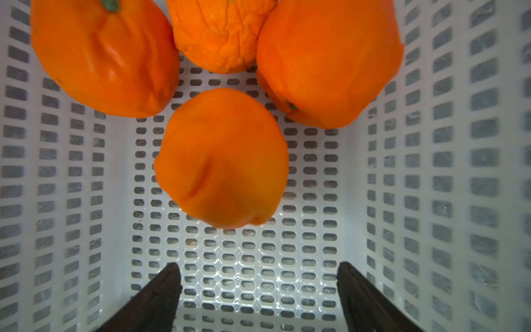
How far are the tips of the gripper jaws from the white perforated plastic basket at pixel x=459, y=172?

Around 0.098 m

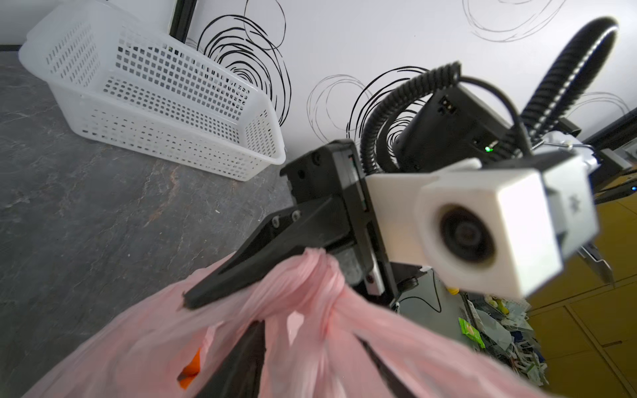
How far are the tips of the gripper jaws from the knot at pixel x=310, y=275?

Around 0.021 m

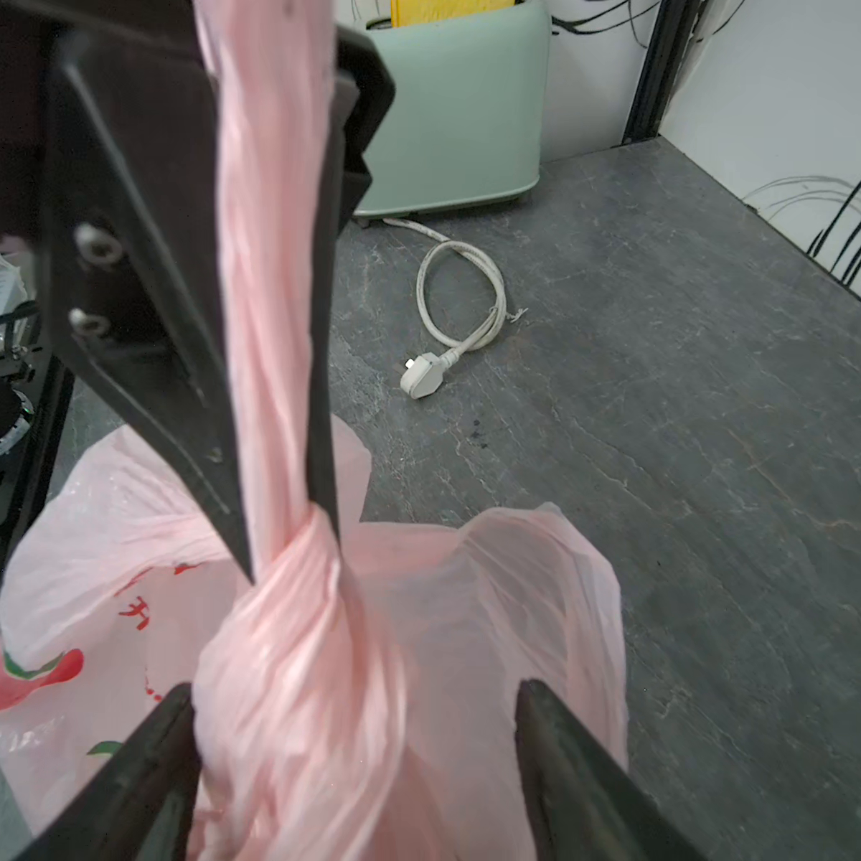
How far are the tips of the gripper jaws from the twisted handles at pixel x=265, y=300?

Around 0.074 m

